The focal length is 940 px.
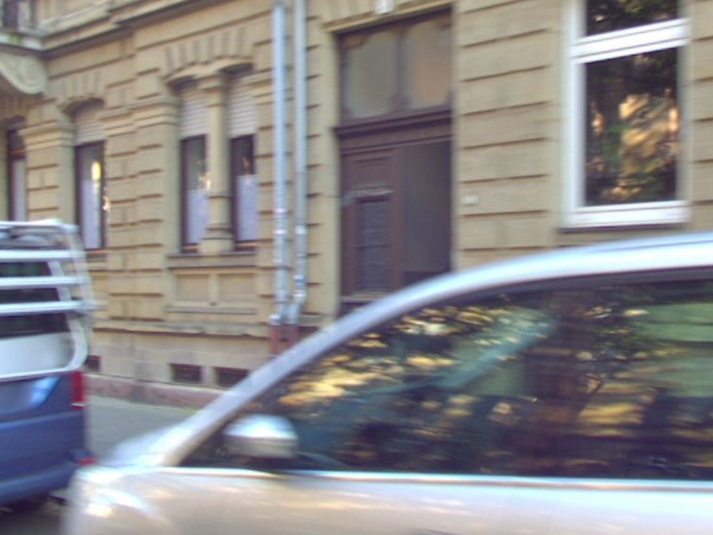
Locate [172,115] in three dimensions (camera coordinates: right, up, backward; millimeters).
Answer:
(-2221, 1776, -11307)

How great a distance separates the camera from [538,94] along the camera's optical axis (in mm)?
8120

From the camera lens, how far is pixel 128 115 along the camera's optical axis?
39.0 feet

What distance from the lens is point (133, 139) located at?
466 inches

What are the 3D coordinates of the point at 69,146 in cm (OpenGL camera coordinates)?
(-401, 165, -1307)

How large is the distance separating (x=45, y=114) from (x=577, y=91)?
7.94 m

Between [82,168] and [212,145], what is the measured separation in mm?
3325

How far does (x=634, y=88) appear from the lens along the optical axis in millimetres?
11252

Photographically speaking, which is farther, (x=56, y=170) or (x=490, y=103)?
(x=56, y=170)

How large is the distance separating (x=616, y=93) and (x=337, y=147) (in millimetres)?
2951

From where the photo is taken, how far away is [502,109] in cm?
837

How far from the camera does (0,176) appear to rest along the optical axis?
561 inches

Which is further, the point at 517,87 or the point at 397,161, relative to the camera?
the point at 397,161

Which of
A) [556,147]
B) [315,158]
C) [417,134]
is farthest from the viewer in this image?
[315,158]

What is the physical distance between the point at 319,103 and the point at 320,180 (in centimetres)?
77

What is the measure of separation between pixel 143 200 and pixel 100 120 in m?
1.87

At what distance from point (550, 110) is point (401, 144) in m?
1.72

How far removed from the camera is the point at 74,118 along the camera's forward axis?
13117 mm

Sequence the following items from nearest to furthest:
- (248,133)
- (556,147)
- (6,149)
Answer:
(556,147) → (248,133) → (6,149)

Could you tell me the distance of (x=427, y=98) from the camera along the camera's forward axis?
917cm

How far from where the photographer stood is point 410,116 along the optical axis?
29.9 ft

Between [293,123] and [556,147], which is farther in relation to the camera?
[293,123]

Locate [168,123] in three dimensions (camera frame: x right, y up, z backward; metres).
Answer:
(-2.27, 1.67, -11.29)
